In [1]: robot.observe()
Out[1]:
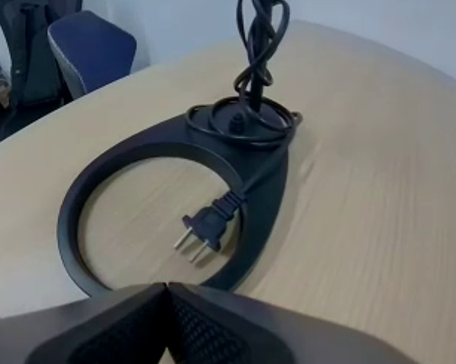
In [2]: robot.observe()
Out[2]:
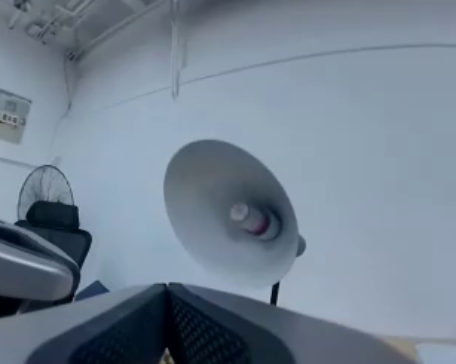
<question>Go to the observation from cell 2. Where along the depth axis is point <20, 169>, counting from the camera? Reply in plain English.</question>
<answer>The depth at point <20, 169> is 178.3 cm.</answer>
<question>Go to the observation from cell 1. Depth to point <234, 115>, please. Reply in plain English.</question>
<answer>As far as I can tell, point <234, 115> is 19.8 cm from the camera.</answer>
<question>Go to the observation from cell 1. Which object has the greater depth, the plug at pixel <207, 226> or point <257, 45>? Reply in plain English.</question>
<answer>Given the plug at pixel <207, 226> and point <257, 45>, the farther one from the lens is point <257, 45>.</answer>
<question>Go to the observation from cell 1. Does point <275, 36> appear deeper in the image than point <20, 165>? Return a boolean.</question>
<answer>false</answer>
